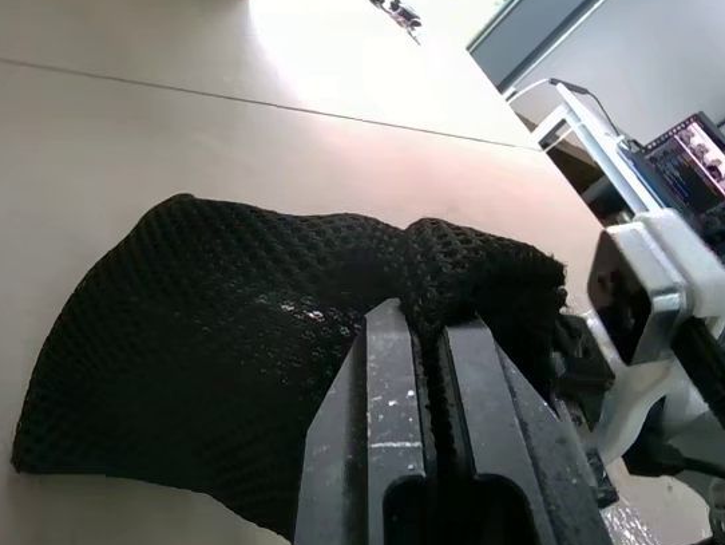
**Question:** Is it pixel <388, 315> or pixel <396, 64> that's closer to the camera?
A. pixel <396, 64> B. pixel <388, 315>
**Answer:** B.

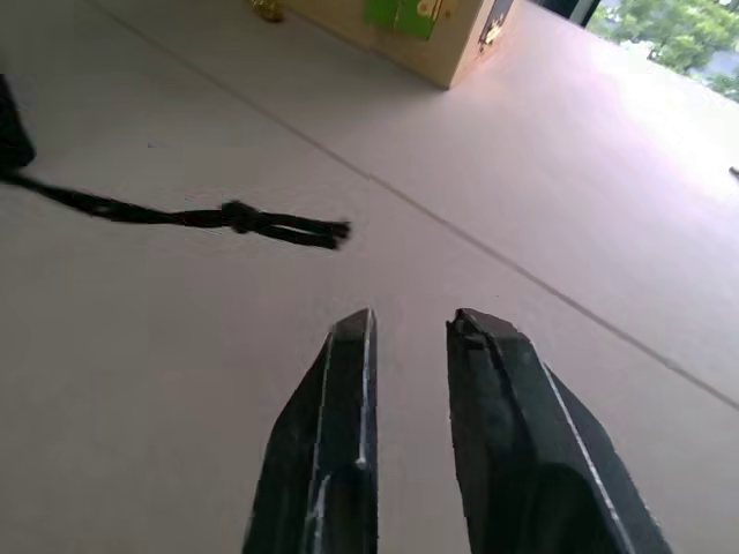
**Question:** Is it pixel <327, 302> or pixel <510, 51> that's closer to the camera?
A. pixel <510, 51> B. pixel <327, 302>
**Answer:** B.

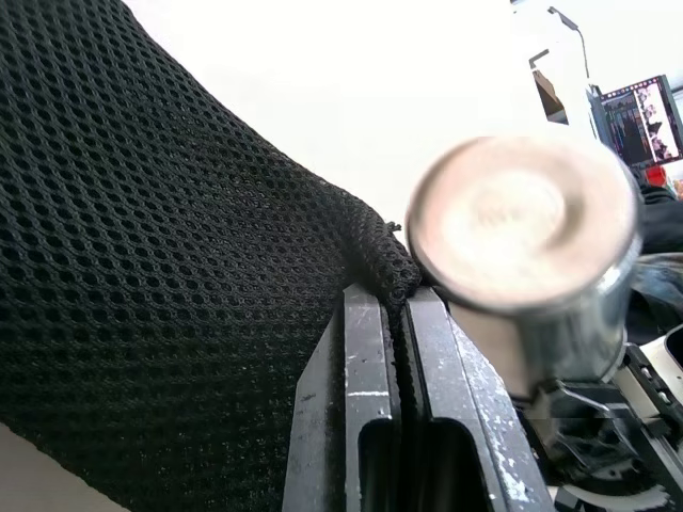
**Question:** Is it pixel <247, 411> or pixel <401, 458> that's closer to the camera?
A. pixel <401, 458> B. pixel <247, 411>
**Answer:** A.

